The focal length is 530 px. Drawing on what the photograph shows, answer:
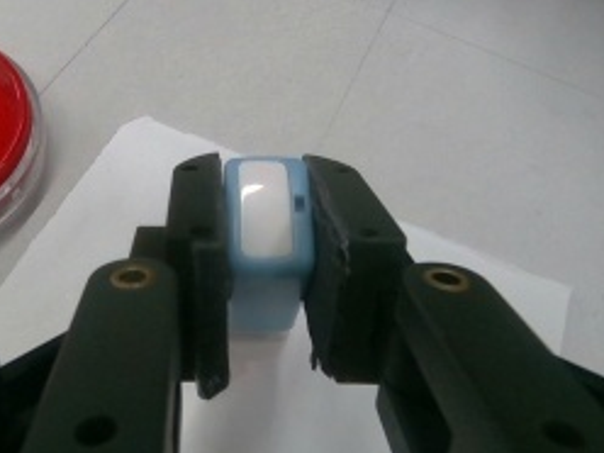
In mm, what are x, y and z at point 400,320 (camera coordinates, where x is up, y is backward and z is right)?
(-14, -81, 14)

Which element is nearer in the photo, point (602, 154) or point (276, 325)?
point (276, 325)

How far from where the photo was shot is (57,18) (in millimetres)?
188

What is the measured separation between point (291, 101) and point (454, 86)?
0.212 ft

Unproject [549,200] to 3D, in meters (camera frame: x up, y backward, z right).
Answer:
(0.008, -0.191, 0.082)

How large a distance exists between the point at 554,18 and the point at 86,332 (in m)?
0.249

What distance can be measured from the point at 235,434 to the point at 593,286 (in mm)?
121

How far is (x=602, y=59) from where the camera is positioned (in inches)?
9.40

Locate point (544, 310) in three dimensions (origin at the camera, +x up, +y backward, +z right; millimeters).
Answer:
(-25, -167, 71)

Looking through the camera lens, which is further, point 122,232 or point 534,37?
point 534,37

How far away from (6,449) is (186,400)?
73 mm

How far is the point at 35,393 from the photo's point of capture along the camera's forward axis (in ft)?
0.220

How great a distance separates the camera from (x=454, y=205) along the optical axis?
181 millimetres

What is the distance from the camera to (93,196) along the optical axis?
152mm

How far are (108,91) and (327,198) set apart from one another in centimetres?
11.3

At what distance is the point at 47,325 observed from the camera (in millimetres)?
130

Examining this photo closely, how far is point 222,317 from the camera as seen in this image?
0.085 meters

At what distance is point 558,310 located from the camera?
0.168 metres

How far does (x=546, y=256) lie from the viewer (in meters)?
0.178

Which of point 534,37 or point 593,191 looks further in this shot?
point 534,37

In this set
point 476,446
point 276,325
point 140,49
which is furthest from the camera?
point 140,49

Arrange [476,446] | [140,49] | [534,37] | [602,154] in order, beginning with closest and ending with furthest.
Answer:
[476,446] < [140,49] < [602,154] < [534,37]

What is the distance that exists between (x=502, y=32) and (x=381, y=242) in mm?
184
